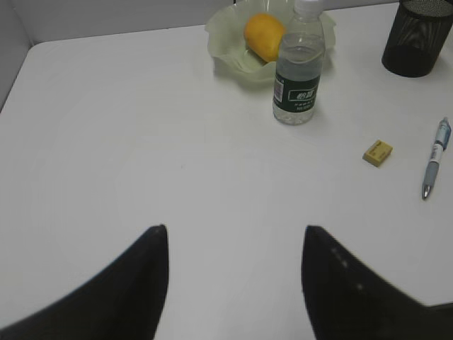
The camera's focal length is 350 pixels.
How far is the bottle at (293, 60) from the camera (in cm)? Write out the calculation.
True size: about 5.5 cm
Opposite edges: (278, 58), (322, 65)
Size in pixels = sqrt((322 - 278)^2 + (65 - 58)^2) = 45 px
Distance = focal length * true size / size in pixels = 350 * 5.5 / 45 = 42.8 cm
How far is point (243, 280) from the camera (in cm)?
35.5
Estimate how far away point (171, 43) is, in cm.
65.0
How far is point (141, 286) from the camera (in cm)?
9.0
